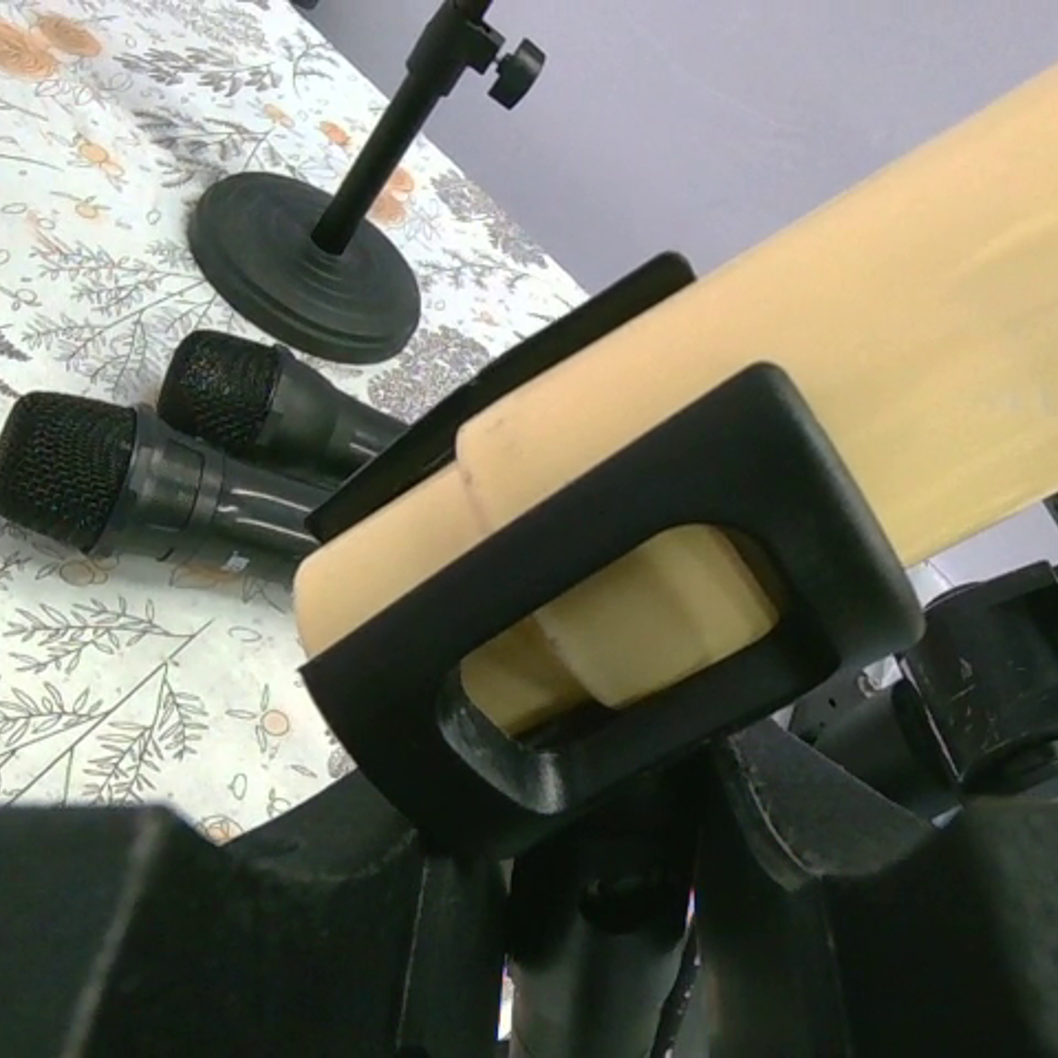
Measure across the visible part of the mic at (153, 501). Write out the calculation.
Actual span ~ 4.0 cm
Edge pixels: (143, 554), (169, 427)
Span in pixels = sqrt((169 - 143)**2 + (554 - 427)**2) = 130 px
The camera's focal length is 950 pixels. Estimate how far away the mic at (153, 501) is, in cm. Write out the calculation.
Depth = focal length * actual span / span in pixels = 950 * 4.0 / 130 = 29.2 cm
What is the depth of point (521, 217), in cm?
71.3
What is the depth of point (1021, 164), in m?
0.07
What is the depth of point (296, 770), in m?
0.30
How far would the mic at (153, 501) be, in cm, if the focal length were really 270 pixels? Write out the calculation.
Depth = focal length * actual span / span in pixels = 270 * 4.0 / 130 = 8.3 cm
